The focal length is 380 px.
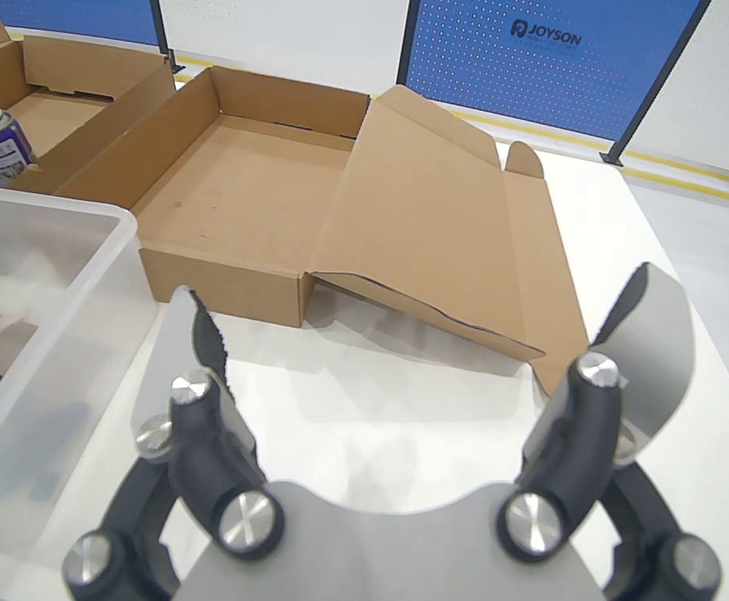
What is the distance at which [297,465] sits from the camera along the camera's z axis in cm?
26.1

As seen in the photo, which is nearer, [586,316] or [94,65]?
[586,316]

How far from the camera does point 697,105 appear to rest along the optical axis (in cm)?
191.3

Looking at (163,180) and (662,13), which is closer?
(163,180)

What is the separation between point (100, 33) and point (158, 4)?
509 millimetres

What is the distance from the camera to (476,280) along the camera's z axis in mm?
343

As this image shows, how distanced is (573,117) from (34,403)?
2741 millimetres

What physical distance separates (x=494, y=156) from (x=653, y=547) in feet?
1.69

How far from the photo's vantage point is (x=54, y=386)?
0.21m

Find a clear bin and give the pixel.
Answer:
(93, 279)

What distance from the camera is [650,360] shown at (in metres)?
0.08

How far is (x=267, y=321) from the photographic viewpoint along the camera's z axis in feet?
1.06

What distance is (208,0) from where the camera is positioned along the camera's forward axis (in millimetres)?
2064

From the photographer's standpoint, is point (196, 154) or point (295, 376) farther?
point (196, 154)

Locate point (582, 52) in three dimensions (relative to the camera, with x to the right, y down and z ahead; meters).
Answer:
(1.224, -1.392, 1.875)

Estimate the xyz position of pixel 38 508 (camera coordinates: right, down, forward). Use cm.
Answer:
(-18.2, 11.7, 21.8)

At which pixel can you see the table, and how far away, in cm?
[445, 437], 27.9 cm

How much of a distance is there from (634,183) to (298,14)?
7.300ft

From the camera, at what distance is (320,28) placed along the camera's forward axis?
2081 millimetres
